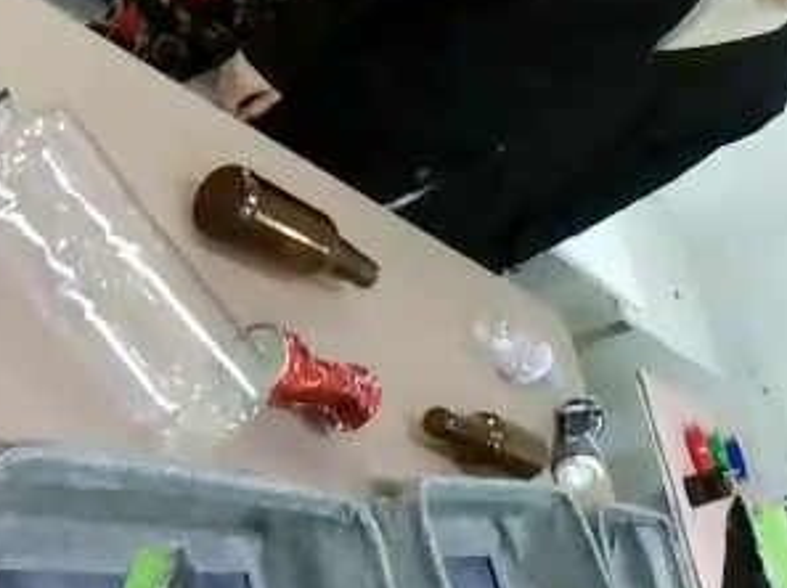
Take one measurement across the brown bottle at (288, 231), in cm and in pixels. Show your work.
Physical size ≈ 4.9 cm
Edge pixels: (273, 262), (303, 203)
Size in the image = √((303 - 273)² + (262 - 203)²) = 66 px
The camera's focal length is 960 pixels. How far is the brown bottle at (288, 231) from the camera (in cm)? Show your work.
Distance from the camera = focal length · physical size / size in the image = 960 · 4.9 / 66 = 71.3 cm
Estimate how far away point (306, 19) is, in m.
1.07
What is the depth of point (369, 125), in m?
1.07
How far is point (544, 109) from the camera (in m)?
1.04
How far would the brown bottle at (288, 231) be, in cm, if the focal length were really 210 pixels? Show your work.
Distance from the camera = focal length · physical size / size in the image = 210 · 4.9 / 66 = 15.6 cm
